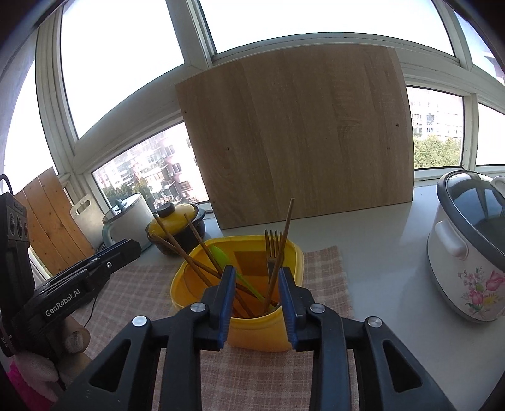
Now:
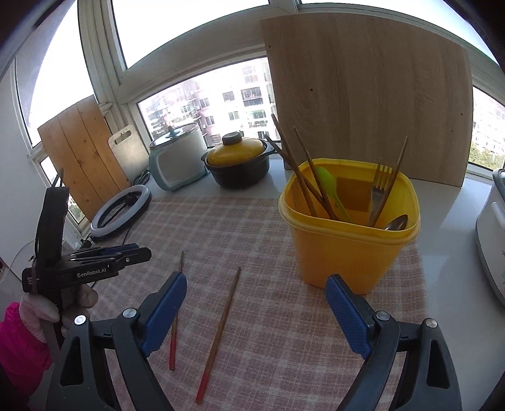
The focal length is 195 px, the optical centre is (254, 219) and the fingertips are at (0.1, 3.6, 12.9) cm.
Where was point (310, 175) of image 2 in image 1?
[204, 257]
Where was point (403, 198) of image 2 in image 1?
[295, 262]
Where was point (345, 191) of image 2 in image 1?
[246, 260]
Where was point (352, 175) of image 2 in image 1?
[246, 248]
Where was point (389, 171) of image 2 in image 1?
[278, 239]
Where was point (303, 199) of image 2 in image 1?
[199, 279]
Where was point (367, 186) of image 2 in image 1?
[263, 255]
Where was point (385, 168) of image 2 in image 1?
[274, 237]
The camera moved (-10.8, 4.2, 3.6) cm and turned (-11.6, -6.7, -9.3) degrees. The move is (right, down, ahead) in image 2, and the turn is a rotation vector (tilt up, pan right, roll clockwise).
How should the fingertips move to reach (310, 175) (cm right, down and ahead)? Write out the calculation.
In image 1: (204, 257)
Lens distortion: small
Corrected for the turn = (204, 257) rotated by (11.6, 6.7, 9.3) degrees = (226, 210)
Disparity in x = 226 − 310 = -84 px
Pixels from centre = 226 − 254 = -28 px
Depth = (focal length × move right − pixels from centre × move ahead) / disparity = (195 × (-10.8) − (-28) × 3.6) / (-84) = (-2106 − (-100.8)) / (-84) = -2005.2 / (-84) = 23.9 cm
Right of the camera ≈ 7.3 cm
Down from the camera ≈ -5.6 cm
Offset = (right, down, depth) − fingertips = (7.3, -5.6, 23.9) − (0.1, 3.6, 12.9) = (7.2, -9.2, 11.0) cm
Would the fingertips close on that exact spot? no
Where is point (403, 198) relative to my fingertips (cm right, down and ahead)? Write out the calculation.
In image 1: (295, 262)
Lens distortion: too large to triangulate
Depth by eye ≈ 17.3 cm
Right of the camera ≈ 17.1 cm
Down from the camera ≈ -2.4 cm
Offset = (right, down, depth) − fingertips = (17.1, -2.4, 17.3) − (0.1, 3.6, 12.9) = (17.0, -6.0, 4.4) cm
Would the fingertips close on that exact spot? no
